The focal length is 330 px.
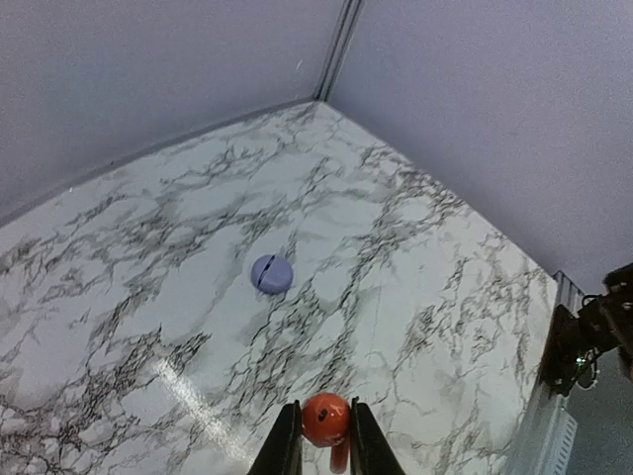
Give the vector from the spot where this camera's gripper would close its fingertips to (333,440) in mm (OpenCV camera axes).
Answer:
(2, 5, -6)

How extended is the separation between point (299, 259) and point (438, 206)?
0.995 feet

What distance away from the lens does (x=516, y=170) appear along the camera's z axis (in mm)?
612

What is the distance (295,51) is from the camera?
2.085ft

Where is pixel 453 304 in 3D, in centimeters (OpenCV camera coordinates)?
(19.0, 8.7, 45.4)

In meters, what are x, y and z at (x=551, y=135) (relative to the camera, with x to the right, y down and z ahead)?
(0.451, -0.215, 0.528)

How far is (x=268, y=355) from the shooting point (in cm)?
33.9

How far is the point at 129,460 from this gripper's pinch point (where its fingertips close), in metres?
0.269

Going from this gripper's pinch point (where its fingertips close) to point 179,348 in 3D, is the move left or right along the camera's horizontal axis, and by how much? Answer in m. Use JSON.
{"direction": "left", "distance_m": 0.149}

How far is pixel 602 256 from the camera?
21.60 inches

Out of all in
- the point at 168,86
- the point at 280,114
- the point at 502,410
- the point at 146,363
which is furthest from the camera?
the point at 280,114

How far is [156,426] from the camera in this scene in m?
0.259

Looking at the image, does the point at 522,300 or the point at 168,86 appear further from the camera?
the point at 522,300

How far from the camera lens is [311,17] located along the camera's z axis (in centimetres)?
58.6

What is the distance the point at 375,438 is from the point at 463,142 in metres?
0.716

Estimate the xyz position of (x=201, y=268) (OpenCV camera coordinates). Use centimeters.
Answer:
(-14.4, 2.9, 37.8)

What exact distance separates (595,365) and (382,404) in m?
0.480

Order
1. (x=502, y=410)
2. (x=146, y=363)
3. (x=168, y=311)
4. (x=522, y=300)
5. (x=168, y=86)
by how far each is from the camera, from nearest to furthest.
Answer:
1. (x=146, y=363)
2. (x=168, y=311)
3. (x=502, y=410)
4. (x=168, y=86)
5. (x=522, y=300)

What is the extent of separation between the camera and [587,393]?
0.419 m

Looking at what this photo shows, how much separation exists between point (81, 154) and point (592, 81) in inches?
35.10

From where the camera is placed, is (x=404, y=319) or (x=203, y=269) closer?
(x=203, y=269)

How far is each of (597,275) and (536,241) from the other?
17.3cm

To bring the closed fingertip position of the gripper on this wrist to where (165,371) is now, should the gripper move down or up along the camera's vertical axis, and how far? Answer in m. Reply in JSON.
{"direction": "down", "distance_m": 0.075}

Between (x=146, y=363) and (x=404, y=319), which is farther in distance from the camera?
(x=404, y=319)

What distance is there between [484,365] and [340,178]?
367 mm

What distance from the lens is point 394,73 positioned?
0.685 m

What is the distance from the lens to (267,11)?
50.2cm
